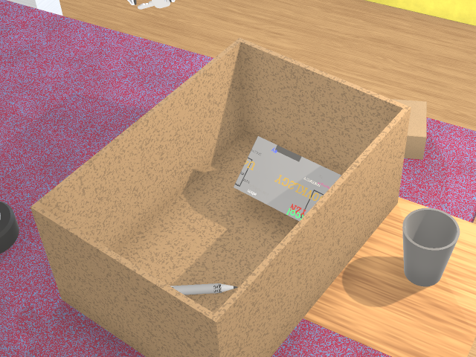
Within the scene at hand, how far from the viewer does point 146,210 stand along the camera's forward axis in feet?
3.460

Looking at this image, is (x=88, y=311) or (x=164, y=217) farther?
(x=164, y=217)

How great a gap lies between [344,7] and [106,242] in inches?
85.19

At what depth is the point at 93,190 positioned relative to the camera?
940 millimetres

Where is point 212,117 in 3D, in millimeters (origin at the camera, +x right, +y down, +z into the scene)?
(-35, -84, 1092)

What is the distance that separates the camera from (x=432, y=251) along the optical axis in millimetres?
919

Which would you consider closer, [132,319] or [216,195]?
[132,319]

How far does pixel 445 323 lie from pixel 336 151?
0.902 feet

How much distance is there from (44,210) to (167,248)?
21.7cm

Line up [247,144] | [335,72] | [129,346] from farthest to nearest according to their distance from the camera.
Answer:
[335,72] → [247,144] → [129,346]

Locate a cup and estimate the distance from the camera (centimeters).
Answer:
(428, 235), 98.5 centimeters

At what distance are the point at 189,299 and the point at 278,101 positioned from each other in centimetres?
40.5

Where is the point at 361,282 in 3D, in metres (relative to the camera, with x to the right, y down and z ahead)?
(0.153, 0.129, 0.990)

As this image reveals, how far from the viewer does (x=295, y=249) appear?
0.844m

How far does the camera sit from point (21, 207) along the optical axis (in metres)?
1.109

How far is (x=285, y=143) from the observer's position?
114.3 cm

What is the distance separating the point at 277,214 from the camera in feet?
3.518

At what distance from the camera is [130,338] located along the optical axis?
3.033ft
